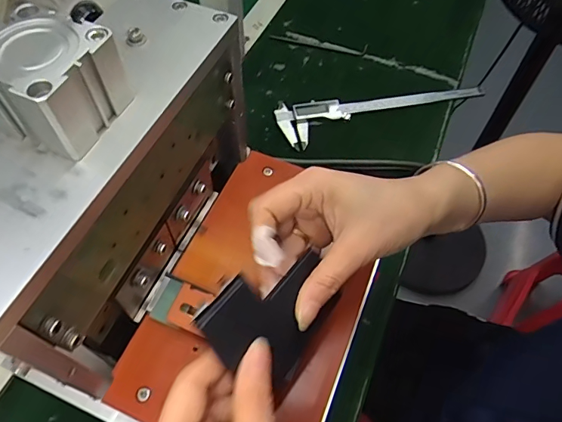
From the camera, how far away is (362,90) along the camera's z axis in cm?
63.9

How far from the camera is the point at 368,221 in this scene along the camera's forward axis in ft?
0.830

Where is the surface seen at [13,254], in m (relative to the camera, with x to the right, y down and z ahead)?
(-0.116, 0.019, 0.187)

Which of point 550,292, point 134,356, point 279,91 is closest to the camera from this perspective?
point 134,356

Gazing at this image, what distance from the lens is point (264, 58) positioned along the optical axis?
60.3cm

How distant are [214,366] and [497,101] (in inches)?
38.40

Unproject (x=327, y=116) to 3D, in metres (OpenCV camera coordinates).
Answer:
(0.060, -0.122, 0.555)

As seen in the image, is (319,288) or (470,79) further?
(470,79)

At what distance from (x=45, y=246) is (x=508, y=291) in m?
1.297

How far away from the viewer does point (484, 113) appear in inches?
39.87

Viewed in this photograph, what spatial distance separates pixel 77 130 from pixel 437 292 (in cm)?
120.5

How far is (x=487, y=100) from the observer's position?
38.83 inches

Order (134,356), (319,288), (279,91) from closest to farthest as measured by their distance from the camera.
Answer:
(319,288)
(134,356)
(279,91)

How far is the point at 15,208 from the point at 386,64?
1.798ft

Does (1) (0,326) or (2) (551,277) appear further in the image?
(2) (551,277)

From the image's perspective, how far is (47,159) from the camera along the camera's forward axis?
21.5 centimetres

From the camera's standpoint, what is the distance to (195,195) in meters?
0.327

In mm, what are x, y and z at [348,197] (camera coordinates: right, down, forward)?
(40, -8, 256)

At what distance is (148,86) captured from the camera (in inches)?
9.72

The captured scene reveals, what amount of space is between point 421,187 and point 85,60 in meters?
0.201

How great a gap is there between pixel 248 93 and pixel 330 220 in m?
0.357

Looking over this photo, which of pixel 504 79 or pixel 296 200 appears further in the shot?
pixel 504 79

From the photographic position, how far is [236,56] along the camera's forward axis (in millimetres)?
295
